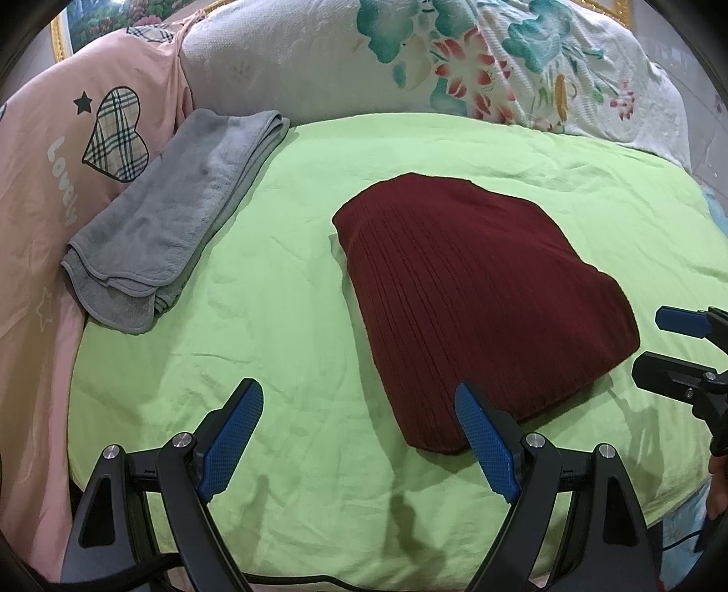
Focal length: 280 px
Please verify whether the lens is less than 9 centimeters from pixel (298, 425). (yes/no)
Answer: no
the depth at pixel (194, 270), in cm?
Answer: It's about 33.1 centimeters away.
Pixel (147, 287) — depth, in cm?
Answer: 26.6 centimeters, roughly.
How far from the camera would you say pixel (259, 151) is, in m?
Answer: That's 0.431 meters.
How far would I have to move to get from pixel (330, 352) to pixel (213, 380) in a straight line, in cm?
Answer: Straight line: 11.5 centimeters.
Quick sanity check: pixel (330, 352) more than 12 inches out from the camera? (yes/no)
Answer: no
